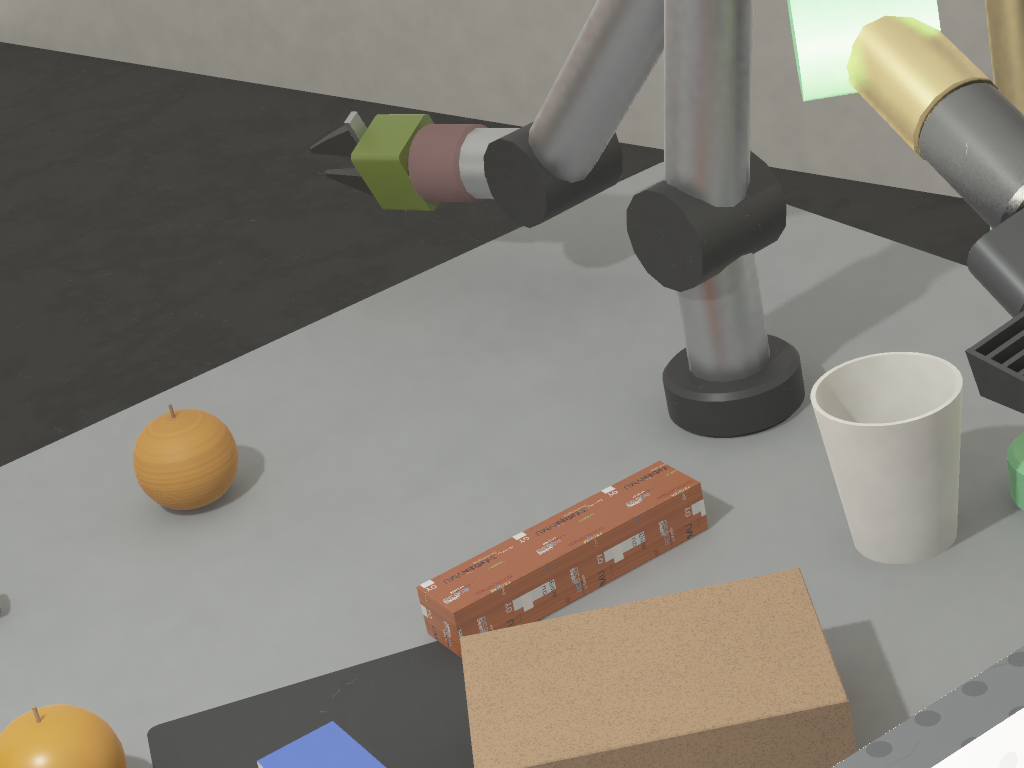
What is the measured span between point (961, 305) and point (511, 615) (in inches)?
18.58

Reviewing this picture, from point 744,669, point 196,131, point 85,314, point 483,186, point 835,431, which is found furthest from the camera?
point 196,131

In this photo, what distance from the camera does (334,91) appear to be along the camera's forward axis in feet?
15.761

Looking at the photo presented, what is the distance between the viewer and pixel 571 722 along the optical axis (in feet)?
3.972

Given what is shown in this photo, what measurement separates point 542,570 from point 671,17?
13.90 inches

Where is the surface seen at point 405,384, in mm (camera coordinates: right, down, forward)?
(-80, 0, 1738)

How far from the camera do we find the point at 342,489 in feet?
5.292

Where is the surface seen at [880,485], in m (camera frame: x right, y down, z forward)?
(0.218, 0.060, 1.367)

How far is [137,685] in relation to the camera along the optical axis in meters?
1.441

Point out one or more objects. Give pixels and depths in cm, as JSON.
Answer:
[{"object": "cup", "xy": [898, 458], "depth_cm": 135.3}]

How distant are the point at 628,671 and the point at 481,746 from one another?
93 mm

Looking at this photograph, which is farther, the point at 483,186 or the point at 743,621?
the point at 483,186

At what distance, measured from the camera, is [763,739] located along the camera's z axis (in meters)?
1.189

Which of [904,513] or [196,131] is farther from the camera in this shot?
[196,131]

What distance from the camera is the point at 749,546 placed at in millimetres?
1449

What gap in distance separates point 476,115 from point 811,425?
9.927 ft

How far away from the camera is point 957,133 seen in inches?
36.63

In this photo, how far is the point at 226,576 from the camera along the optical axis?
1.538m
